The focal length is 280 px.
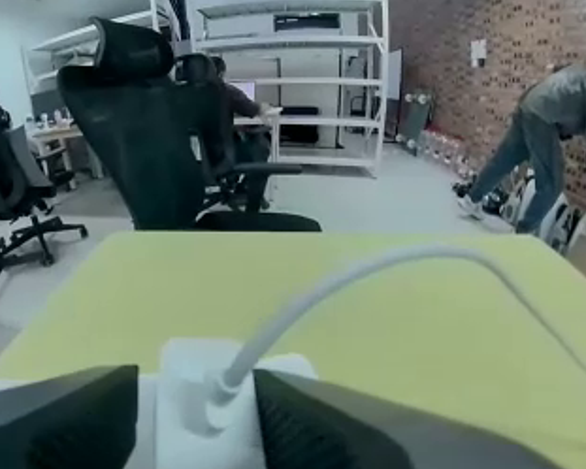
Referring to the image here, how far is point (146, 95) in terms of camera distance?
0.692 meters

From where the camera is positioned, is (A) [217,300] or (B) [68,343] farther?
(A) [217,300]

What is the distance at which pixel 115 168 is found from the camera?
22.12 inches

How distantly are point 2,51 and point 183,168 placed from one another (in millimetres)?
3760

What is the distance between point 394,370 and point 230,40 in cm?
331.4

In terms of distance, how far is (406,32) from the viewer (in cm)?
476.3

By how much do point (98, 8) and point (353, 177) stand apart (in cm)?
438.8

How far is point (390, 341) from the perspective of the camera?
0.697 ft

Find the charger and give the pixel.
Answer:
(206, 439)

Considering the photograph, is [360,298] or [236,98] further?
[236,98]

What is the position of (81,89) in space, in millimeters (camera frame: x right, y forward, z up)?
(-448, 470, 337)

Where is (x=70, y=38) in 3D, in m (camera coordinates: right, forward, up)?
(-2.527, 2.320, 2.503)

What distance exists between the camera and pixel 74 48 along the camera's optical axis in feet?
9.031

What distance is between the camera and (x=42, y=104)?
7.393 feet

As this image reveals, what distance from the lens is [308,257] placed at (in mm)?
308

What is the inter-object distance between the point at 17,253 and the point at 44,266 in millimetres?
357

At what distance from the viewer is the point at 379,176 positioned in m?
3.428

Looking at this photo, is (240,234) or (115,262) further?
(240,234)
